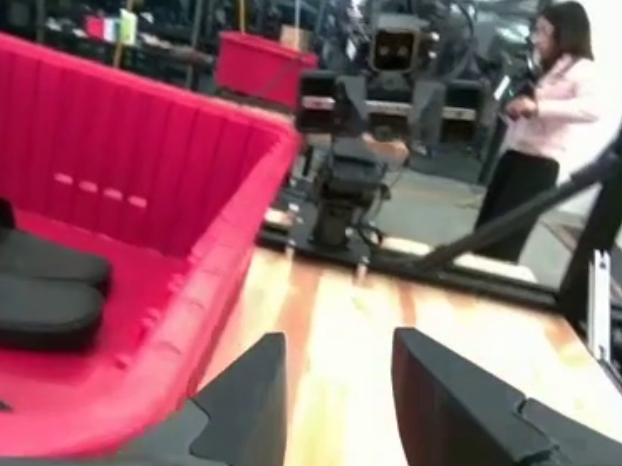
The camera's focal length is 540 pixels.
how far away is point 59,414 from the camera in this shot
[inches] 5.2 inches
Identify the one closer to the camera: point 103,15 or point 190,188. point 190,188
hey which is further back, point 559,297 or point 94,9 point 94,9
